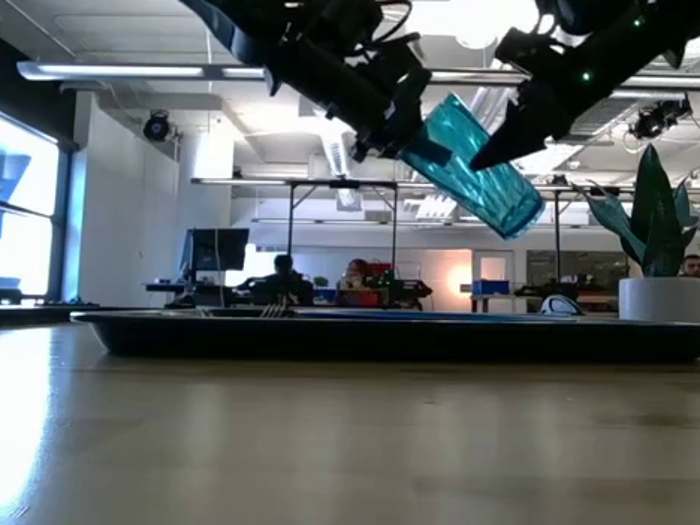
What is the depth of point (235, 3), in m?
0.478
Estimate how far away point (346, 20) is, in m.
0.527
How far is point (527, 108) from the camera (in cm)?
42.0
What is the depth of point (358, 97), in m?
0.522
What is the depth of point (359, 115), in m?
0.530
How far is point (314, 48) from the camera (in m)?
0.514
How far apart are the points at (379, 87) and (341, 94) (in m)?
0.043
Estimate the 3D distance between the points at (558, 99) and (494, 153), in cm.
8.1
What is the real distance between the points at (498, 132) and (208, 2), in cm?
31.0
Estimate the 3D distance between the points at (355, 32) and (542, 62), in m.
0.204
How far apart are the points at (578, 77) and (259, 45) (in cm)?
31.5
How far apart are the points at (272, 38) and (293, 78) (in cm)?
4.4
